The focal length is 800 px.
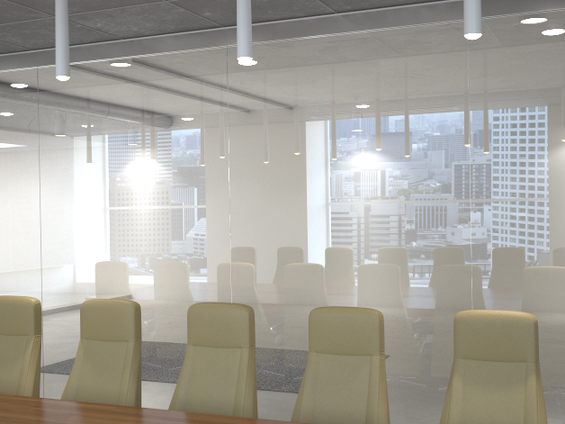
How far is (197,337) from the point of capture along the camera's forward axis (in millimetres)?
4828

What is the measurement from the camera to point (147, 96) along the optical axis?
703 centimetres

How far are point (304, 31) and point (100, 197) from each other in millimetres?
2404

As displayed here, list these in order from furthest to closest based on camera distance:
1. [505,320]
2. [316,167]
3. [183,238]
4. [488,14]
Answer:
[183,238]
[316,167]
[488,14]
[505,320]

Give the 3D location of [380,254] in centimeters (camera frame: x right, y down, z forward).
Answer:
(76, 33, 622)

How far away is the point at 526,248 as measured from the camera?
228 inches

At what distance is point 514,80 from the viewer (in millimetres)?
5816

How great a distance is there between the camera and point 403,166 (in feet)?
20.1

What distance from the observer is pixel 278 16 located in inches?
251

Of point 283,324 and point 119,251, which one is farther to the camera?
point 119,251

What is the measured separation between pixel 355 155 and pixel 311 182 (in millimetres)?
425

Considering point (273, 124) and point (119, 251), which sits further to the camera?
point (119, 251)

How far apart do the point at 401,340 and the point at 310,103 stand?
2.00 meters

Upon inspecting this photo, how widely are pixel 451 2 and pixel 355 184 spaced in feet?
5.07

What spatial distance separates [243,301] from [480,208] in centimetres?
210

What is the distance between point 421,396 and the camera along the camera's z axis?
610 centimetres

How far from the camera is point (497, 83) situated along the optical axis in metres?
5.86

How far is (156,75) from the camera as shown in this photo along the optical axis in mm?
6992

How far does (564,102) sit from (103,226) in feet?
13.2

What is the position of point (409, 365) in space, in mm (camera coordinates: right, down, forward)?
(977, 1181, 6131)

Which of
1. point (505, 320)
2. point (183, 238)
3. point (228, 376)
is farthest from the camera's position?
point (183, 238)

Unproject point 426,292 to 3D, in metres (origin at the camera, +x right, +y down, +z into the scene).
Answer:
(1.10, 0.61, 6.07)

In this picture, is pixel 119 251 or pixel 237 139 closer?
pixel 237 139
